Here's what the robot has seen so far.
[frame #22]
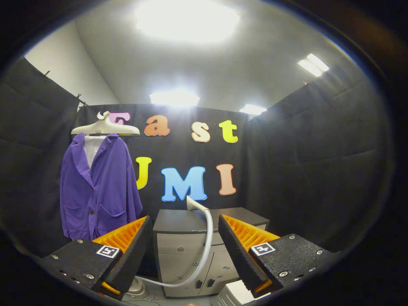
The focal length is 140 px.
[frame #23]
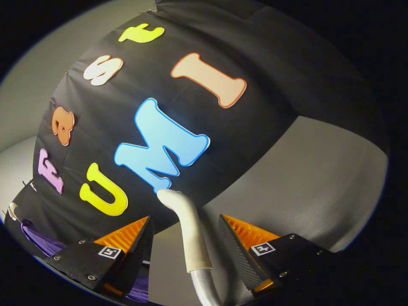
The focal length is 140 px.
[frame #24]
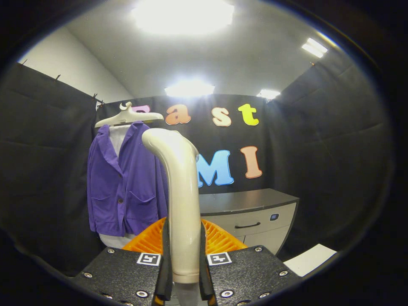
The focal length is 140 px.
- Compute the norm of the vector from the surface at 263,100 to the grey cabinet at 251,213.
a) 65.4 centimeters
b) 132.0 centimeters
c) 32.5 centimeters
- b
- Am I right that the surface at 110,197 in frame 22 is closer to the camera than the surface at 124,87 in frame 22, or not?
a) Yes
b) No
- a
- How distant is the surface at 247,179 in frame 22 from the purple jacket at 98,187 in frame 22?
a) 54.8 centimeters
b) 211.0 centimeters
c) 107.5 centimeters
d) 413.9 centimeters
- c
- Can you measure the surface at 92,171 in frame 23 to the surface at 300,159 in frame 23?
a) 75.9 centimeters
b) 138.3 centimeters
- a
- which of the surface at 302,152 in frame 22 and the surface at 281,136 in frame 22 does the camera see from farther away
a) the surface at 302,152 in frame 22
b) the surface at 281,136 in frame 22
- b
